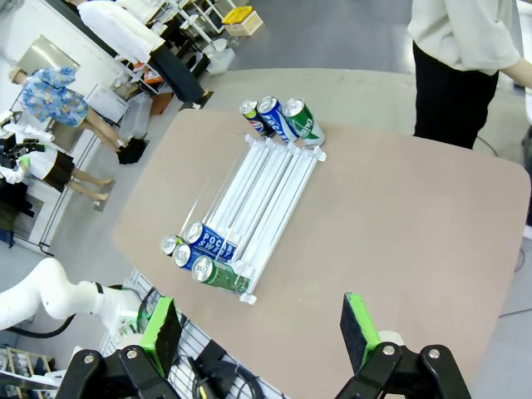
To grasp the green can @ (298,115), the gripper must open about 5 cm.
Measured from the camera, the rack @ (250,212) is 74 cm away.
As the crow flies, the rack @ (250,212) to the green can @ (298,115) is 26 cm.
